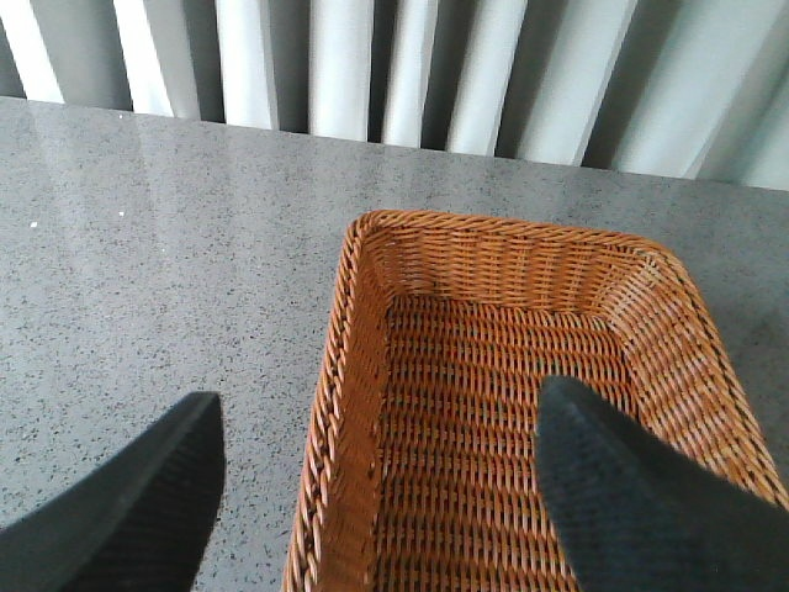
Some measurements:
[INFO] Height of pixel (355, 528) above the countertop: 3.1 cm
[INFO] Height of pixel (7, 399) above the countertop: 0.0 cm
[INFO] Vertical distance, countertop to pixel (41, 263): 0.0 cm
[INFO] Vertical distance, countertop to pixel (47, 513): 26.5 cm
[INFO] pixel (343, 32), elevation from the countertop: 11.0 cm
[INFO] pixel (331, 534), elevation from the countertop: 5.7 cm
